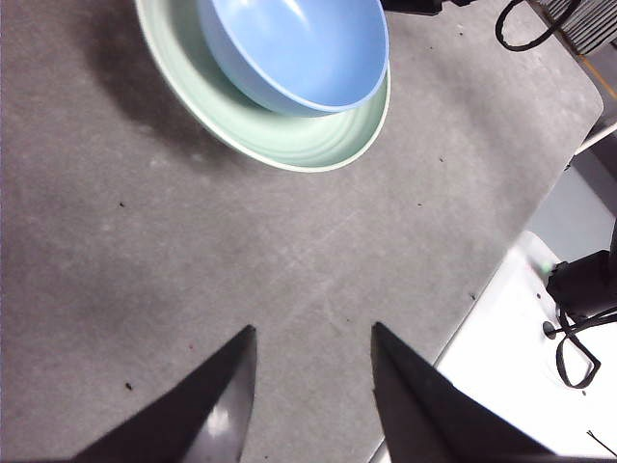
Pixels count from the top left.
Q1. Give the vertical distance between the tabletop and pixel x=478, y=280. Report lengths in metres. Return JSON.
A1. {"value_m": 0.000}

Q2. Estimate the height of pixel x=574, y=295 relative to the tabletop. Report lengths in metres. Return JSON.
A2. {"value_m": 0.028}

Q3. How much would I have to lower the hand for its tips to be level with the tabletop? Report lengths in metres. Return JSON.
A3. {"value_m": 0.191}

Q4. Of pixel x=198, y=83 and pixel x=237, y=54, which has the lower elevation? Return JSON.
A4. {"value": "pixel x=198, y=83"}

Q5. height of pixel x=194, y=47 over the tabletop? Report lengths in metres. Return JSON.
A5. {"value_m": 0.044}

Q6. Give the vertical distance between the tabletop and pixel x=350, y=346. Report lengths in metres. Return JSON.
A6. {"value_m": 0.000}

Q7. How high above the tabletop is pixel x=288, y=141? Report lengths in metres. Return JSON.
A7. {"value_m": 0.033}

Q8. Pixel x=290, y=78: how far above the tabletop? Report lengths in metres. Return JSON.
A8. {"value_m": 0.043}

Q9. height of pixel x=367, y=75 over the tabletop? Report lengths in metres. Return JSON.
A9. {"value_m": 0.088}

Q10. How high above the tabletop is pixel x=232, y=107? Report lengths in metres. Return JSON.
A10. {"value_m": 0.034}

